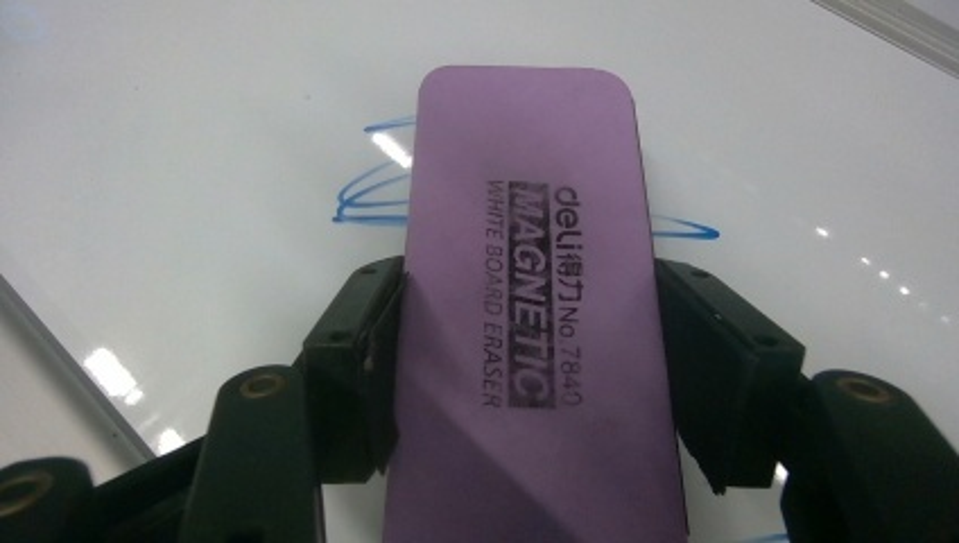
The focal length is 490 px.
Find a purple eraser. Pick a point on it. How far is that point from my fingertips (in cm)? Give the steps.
Where the fingertips would meet: at (517, 309), depth: about 11.2 cm
Purple eraser: at (534, 460), depth: about 7.6 cm
Ahead = object depth - fingertip depth = 7.6 - 11.2 = -3.6 cm
Right of the fingertips: about 0.0 cm
Down from the fingertips: about 2.1 cm
Total distance = sqrt(ahead^2 + right^2 + down^2) = sqrt((-3.6)^2 + 0.0^2 + 2.1^2) = 4.2 cm
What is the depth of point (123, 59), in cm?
15.0
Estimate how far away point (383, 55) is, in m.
0.152
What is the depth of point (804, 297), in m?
0.126
